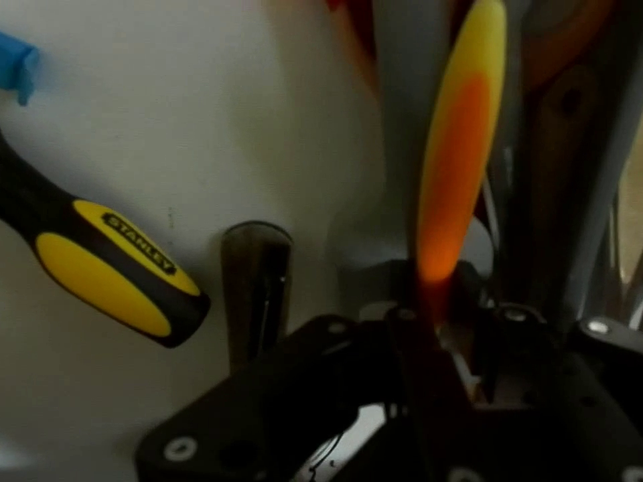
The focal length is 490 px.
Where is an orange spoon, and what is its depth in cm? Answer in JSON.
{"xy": [461, 134], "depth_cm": 11.6}
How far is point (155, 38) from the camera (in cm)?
14.5
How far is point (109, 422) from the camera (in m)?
0.225
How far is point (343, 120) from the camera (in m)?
0.159
